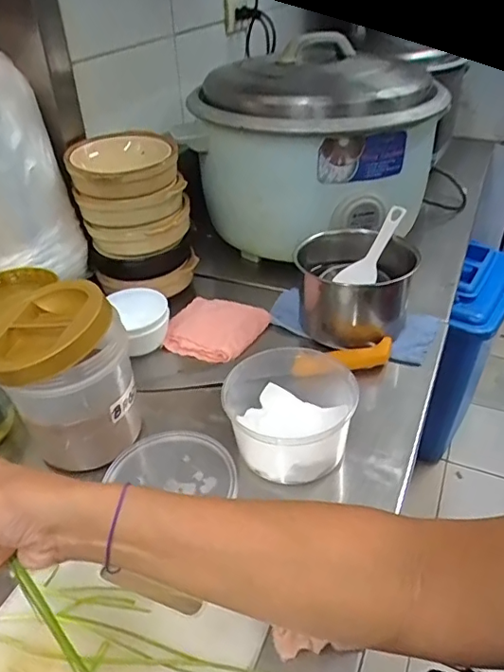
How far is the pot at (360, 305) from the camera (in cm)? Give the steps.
Edge pixels: (294, 258), (420, 258)
Physical span ≈ 19.0 cm
Span in the image = 420 - 294 = 126 px
Focal length ≈ 530 px
Distance from the camera = focal length · physical span / span in the image = 530 · 19.0 / 126 = 79.9 cm
